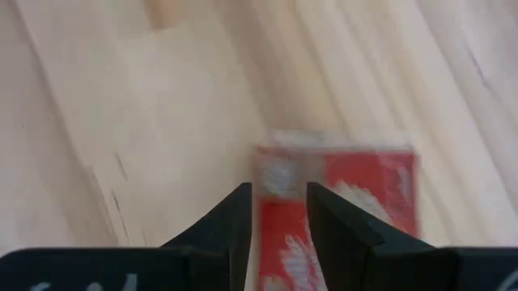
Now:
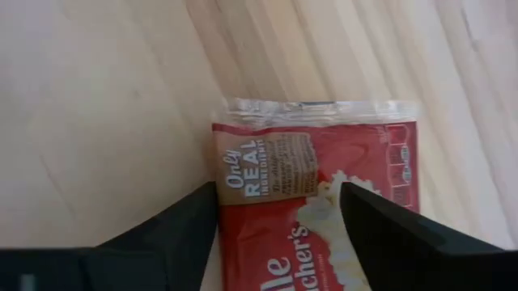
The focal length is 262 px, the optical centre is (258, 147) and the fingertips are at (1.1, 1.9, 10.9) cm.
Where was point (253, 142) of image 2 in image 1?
[283, 159]
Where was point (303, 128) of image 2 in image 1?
[316, 148]
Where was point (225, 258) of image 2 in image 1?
[263, 239]
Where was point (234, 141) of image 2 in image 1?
[270, 159]
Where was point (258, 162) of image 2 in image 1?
[285, 172]
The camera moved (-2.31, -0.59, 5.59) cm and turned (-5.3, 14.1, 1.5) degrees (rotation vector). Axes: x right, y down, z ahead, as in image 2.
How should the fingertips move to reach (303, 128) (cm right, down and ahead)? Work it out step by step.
Same point in image 1: (316, 148)
Lens distortion: small
With the camera's turn undone = (316, 148) rotated by (5.3, -14.1, -1.5) degrees = (250, 123)
Parallax in x = 250 − 303 = -53 px
Pixels from centre = 250 − 258 = -8 px
Depth = (focal length × move right − pixels from centre × move ahead) / parallax = (262 × (-2.31) − (-8) × 5.59) / (-53) = (-605.22 − (-44.72)) / (-53) = -560.5 / (-53) = 10.6 cm
Right of the camera = (x − centre x) × depth / focal length = (303 − 258) × 10.6 / 262 = 1.8 cm
Down from the camera = (y − centre y) × depth / focal length = (128 − 147) × 10.6 / 262 = -0.8 cm
From the fingertips = (right, down, depth) − fingertips = (1.8, -0.8, 10.6) − (1.1, 1.9, 10.9) = (0.7, -2.7, -0.3) cm
Between the fingers? no
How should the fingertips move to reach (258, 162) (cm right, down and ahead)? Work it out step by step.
Same point in image 1: (285, 172)
Lens distortion: small
With the camera's turn undone = (285, 172) rotated by (5.3, -14.1, -1.5) degrees = (220, 148)
Parallax in x = 220 − 258 = -38 px
Pixels from centre = 220 − 258 = -38 px
Depth = (focal length × move right − pixels from centre × move ahead) / parallax = (262 × (-2.31) − (-38) × 5.59) / (-38) = (-605.22 − (-212.42)) / (-38) = -392.8 / (-38) = 10.3 cm
Right of the camera = (x − centre x) × depth / focal length = (258 − 258) × 10.3 / 262 = 0.0 cm
Down from the camera = (y − centre y) × depth / focal length = (162 − 147) × 10.3 / 262 = 0.6 cm
From the fingertips = (right, down, depth) − fingertips = (0.0, 0.6, 10.3) − (1.1, 1.9, 10.9) = (-1.1, -1.3, -0.6) cm
Between the fingers? maybe
